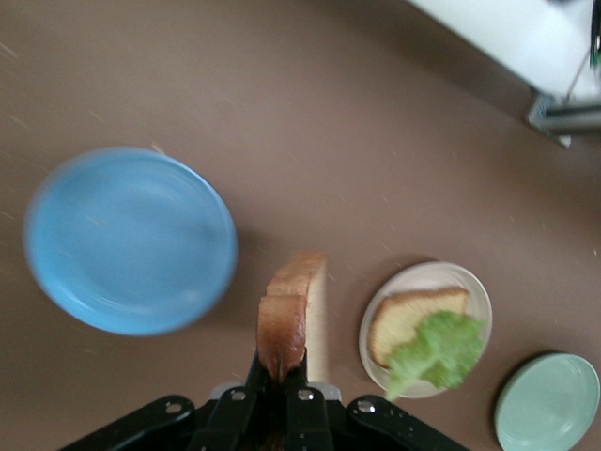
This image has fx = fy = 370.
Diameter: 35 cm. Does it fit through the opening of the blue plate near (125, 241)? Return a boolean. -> false
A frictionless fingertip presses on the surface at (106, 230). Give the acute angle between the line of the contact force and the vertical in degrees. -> 1
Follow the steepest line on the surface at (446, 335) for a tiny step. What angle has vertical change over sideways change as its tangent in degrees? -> 20
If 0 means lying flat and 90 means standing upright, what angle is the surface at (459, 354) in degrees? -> 9
